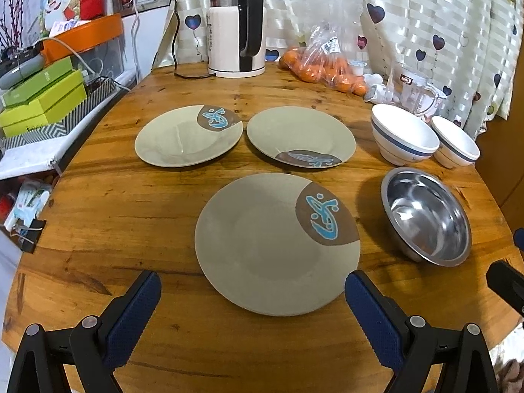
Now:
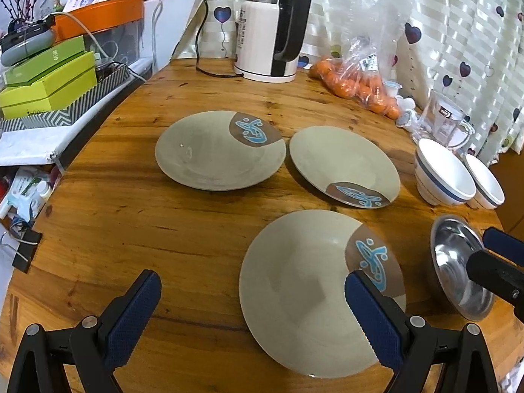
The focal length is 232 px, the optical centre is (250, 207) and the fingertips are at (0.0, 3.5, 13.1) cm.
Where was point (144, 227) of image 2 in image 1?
[126, 203]
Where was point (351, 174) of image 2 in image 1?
[305, 143]
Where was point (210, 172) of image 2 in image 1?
[179, 155]
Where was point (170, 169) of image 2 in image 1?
[147, 157]
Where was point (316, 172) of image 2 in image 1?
[270, 144]
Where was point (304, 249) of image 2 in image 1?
[255, 206]
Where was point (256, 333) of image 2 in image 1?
[211, 279]
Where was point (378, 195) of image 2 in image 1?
[331, 157]
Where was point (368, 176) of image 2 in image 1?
[324, 144]
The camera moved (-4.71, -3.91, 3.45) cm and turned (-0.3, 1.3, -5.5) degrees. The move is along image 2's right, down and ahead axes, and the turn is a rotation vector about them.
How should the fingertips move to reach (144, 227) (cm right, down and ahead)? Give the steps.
In image 1: (126, 203)
Lens distortion: too large to triangulate
Depth ≈ 20.2 cm
Right of the camera ≈ -10.0 cm
Down from the camera ≈ 2.0 cm
From the fingertips = (right, down, depth) - fingertips = (-10.0, 2.0, 20.2) - (0.0, 3.5, 13.1) = (-10.0, -1.5, 7.1) cm
If I closed now, would that point be between the fingertips? no
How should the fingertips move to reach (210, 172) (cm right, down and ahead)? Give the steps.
In image 1: (179, 155)
Lens distortion: too large to triangulate
Depth ≈ 24.4 cm
Right of the camera = (x - centre x) * depth / focal length = (210 - 250) * 24.4 / 232 = -4.2 cm
Down from the camera = (y - centre y) * depth / focal length = (172 - 207) * 24.4 / 232 = -3.7 cm
From the fingertips = (right, down, depth) - fingertips = (-4.2, -3.7, 24.4) - (0.0, 3.5, 13.1) = (-4.2, -7.2, 11.3) cm
If I closed now, would that point be between the fingertips? no
